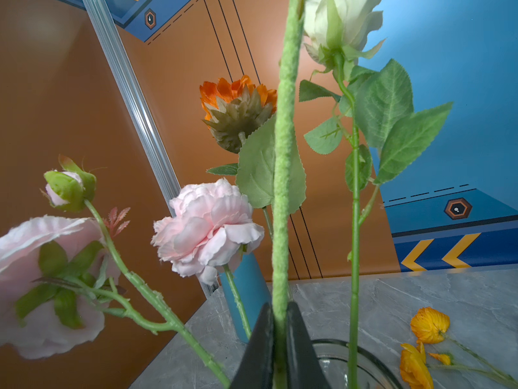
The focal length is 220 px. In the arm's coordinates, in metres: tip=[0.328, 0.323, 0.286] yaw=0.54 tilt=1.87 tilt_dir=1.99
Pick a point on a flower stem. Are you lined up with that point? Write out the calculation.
Flower stem: at (227, 269)
Where the gripper would land if lowered straight down: below the picture
Offset right in the picture ≈ -0.039 m
Offset up in the picture ≈ 0.064 m
Picture right, in the arm's axes = (cos(yaw), sin(yaw)) = (cos(0.54), sin(0.54)) = (0.858, 0.514)
Picture up, in the arm's axes = (-sin(yaw), cos(yaw)) = (-0.514, 0.858)
Move = offset right × picture right + offset up × picture up = -0.039 × (0.858, 0.514) + 0.064 × (-0.514, 0.858) = (-0.066, 0.035) m
Target = tip + move = (0.328, 0.323) + (-0.066, 0.035) = (0.262, 0.358) m
Distance to move = √((-0.066)² + 0.035²) = 0.075 m
Lined up (within 0.02 m)? 0.075 ≥ 0.02, so no
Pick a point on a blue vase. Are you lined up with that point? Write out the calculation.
Blue vase: at (251, 284)
Where the gripper would land if lowered straight down: below the picture
Offset right in the picture ≈ -0.114 m
Offset up in the picture ≈ 0.333 m
Picture right, in the arm's axes = (cos(yaw), sin(yaw)) = (cos(0.54), sin(0.54)) = (0.858, 0.514)
Picture up, in the arm's axes = (-sin(yaw), cos(yaw)) = (-0.514, 0.858)
Move = offset right × picture right + offset up × picture up = -0.114 × (0.858, 0.514) + 0.333 × (-0.514, 0.858) = (-0.269, 0.227) m
Target = tip + move = (0.328, 0.323) + (-0.269, 0.227) = (0.059, 0.550) m
Distance to move = √((-0.269)² + 0.227²) = 0.352 m
Lined up (within 0.02 m)? 0.352 ≥ 0.02, so no
